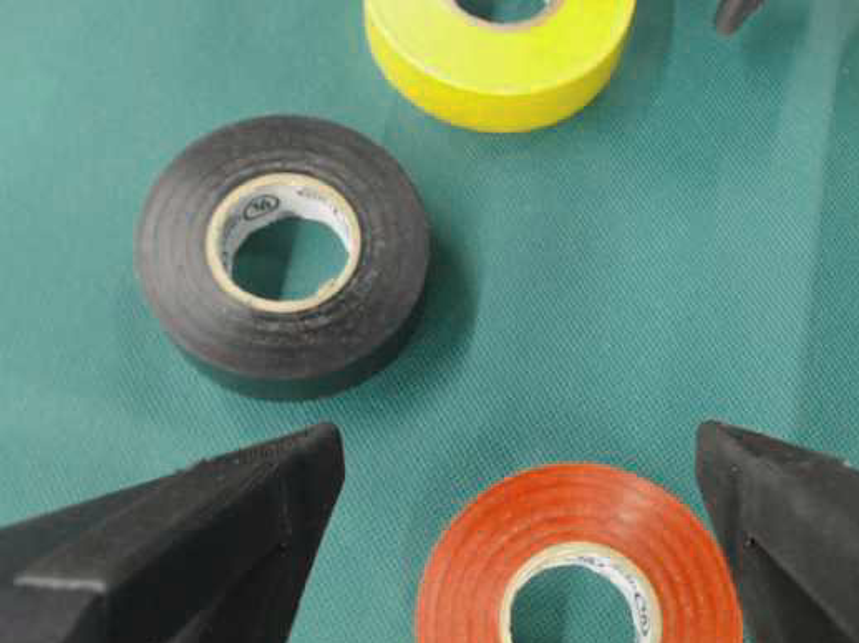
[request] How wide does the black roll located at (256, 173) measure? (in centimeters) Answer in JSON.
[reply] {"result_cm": 6.8}
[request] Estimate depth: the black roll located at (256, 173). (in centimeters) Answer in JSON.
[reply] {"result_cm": 26.1}
